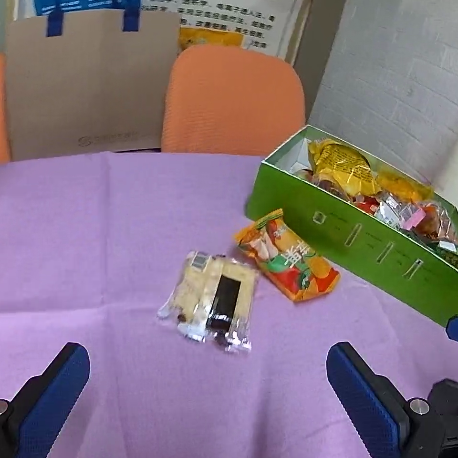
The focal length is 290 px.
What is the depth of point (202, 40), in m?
0.732
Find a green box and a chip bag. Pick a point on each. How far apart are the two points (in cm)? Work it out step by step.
Green box: at (364, 250), depth ≈ 25.9 cm
Chip bag: at (286, 260), depth ≈ 24.4 cm
Difference across the image ≈ 8.7 cm
Depth difference = 25.9 − 24.4 = 1.5 cm
Total distance = √(difference across the image² + depth difference²) = √(8.7² + 1.5²) = 8.8 cm
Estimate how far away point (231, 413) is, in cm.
16.8
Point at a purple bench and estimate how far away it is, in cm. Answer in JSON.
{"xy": [64, 260], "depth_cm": 22.9}
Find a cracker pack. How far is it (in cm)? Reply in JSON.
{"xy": [212, 303], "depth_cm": 20.9}
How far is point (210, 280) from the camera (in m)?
0.226
